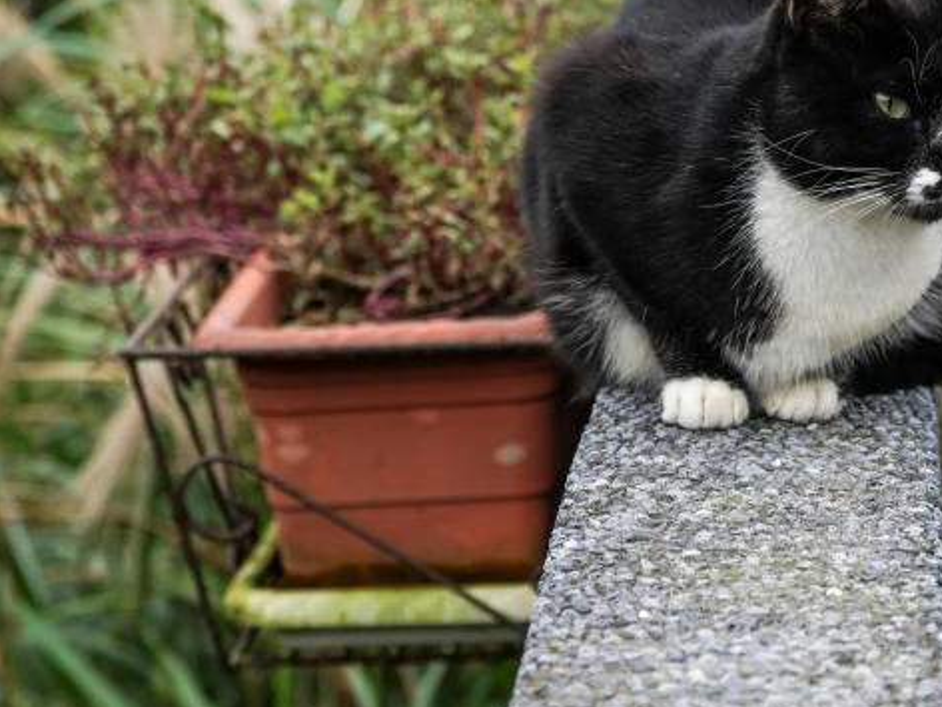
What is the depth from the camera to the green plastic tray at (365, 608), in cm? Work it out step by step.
Edges: (230, 580), (518, 647)
Actual size parallel to the image plane ~ 34.7 cm
Size in pixels = sqrt((518 - 230)**2 + (647 - 580)**2) = 296 px
Focal length ~ 1920 px
Depth = focal length * actual size / size in pixels = 1920 * 34.7 / 296 = 225.1 cm
